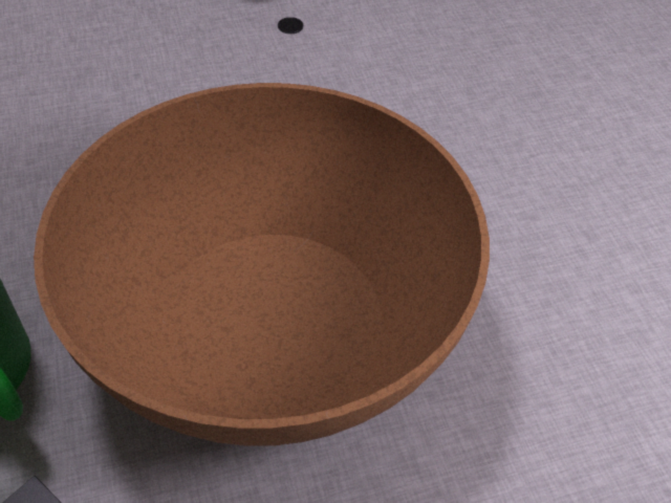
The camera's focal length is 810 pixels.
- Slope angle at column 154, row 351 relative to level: 47°
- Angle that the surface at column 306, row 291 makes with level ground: 0°
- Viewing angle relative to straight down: 40°
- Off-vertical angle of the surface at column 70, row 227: 15°
